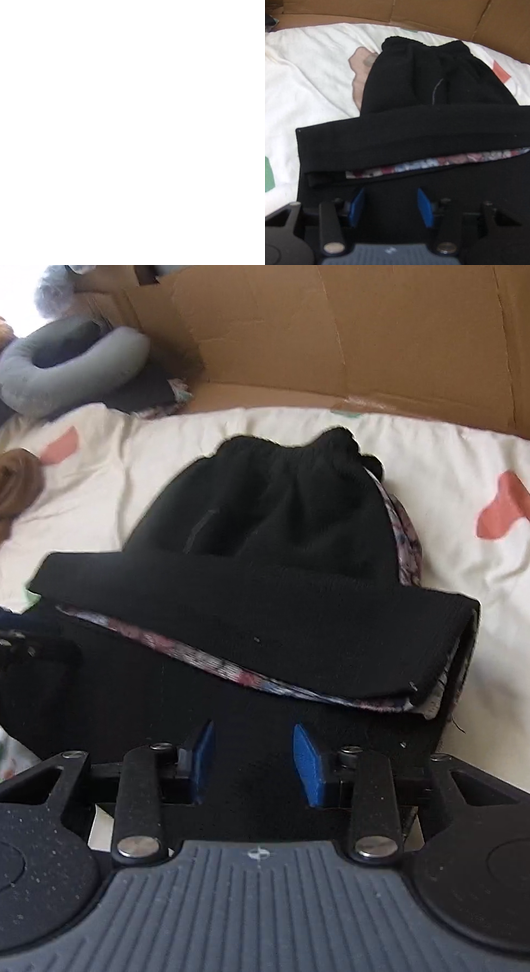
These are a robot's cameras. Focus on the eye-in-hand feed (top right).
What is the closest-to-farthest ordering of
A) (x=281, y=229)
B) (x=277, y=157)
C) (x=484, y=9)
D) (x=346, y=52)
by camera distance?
(x=281, y=229)
(x=277, y=157)
(x=346, y=52)
(x=484, y=9)

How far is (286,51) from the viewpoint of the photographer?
25.4 centimetres

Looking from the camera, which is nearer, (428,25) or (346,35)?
(346,35)

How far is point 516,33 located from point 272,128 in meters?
0.542

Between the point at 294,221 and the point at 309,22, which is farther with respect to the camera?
the point at 309,22

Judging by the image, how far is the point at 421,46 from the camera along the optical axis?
0.254 m

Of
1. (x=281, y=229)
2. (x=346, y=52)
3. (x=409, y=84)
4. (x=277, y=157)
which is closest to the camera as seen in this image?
(x=281, y=229)

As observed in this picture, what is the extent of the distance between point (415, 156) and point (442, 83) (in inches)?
4.46

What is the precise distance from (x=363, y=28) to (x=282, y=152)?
0.272m

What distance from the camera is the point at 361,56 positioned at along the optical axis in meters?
0.279

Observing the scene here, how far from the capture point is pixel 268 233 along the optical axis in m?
0.055

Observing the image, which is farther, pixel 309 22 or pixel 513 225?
pixel 309 22

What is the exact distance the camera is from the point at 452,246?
0.188 feet

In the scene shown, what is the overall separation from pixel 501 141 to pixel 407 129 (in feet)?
0.329

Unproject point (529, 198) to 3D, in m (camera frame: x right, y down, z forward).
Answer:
(0.152, 0.072, 0.169)

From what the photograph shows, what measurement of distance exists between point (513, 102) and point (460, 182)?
18.0 centimetres

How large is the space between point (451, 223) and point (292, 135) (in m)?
0.184

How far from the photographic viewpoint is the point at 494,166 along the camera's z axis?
177mm

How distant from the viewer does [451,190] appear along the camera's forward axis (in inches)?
6.49

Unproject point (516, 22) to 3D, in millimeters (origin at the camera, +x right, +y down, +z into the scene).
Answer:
(288, -272, 336)

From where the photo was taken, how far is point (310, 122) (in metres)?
0.201

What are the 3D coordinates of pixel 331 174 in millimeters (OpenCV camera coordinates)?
(-56, 34, 150)

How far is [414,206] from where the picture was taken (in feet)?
0.506
